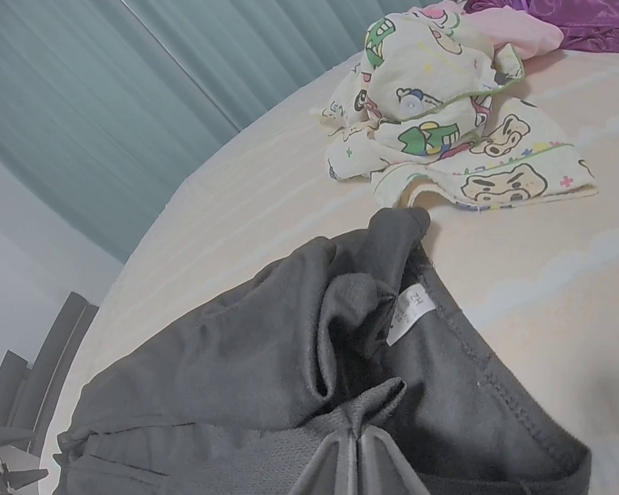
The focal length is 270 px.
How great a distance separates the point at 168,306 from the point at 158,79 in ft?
5.255

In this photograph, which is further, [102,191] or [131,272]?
[102,191]

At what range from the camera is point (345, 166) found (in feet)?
0.778

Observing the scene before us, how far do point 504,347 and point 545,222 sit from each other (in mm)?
74

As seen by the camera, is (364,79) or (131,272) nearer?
(364,79)

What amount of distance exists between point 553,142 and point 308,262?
0.172 m

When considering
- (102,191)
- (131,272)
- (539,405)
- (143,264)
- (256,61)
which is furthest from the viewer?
(102,191)

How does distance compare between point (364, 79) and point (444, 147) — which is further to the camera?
point (364, 79)

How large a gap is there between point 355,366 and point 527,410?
0.075m

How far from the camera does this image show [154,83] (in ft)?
4.568

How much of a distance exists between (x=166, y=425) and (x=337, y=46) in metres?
1.615

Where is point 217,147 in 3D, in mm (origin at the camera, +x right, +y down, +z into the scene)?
(-562, -615, 1652)

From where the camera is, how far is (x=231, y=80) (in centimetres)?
139.7

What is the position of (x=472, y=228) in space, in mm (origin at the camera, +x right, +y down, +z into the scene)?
(91, -13, 140)

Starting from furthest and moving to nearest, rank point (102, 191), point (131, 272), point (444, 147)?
point (102, 191) → point (131, 272) → point (444, 147)

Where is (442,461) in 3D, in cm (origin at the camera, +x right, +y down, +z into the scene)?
(4.6, 7.6, 7.3)

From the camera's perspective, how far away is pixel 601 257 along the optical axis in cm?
8.2

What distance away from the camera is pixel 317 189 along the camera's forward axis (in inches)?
11.57

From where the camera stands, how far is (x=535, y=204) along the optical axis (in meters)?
0.122

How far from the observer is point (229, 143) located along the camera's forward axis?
47.80 inches

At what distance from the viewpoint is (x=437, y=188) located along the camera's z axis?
0.501ft

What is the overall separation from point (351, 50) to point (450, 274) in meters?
1.551

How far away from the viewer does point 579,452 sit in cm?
4.4
